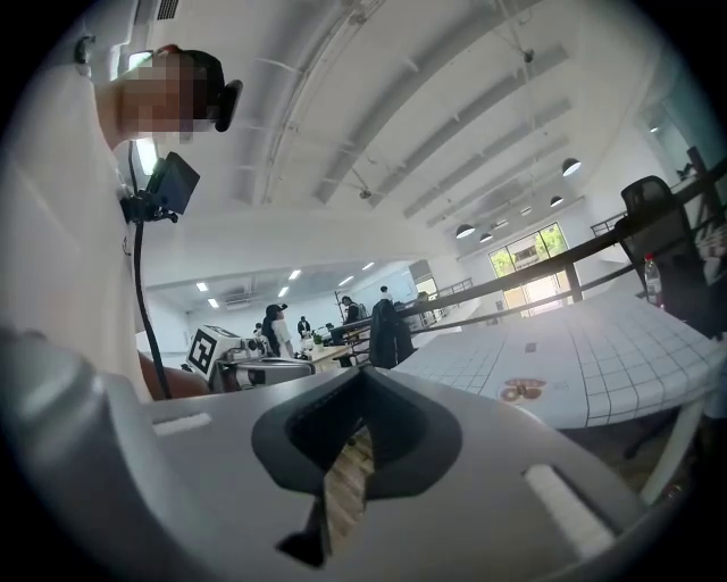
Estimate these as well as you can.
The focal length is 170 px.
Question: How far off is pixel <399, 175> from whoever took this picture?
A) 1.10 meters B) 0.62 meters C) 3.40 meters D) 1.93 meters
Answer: C) 3.40 meters

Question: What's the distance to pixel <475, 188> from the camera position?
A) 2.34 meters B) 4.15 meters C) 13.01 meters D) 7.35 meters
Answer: B) 4.15 meters

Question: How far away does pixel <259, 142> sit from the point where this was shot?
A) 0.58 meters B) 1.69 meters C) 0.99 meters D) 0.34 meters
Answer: B) 1.69 meters

